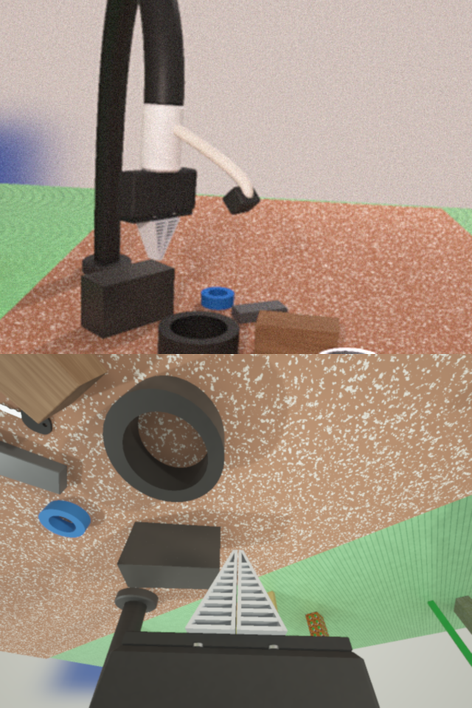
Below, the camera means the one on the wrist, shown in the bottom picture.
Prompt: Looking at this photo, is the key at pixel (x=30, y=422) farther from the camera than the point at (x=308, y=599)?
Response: No.

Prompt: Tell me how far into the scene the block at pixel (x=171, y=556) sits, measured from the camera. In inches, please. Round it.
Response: 11 inches.

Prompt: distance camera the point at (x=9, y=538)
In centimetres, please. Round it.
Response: 33 centimetres.

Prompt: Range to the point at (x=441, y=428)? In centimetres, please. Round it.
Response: 23 centimetres.

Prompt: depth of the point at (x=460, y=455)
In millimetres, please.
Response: 258 millimetres.

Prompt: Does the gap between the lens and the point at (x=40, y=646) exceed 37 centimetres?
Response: Yes.

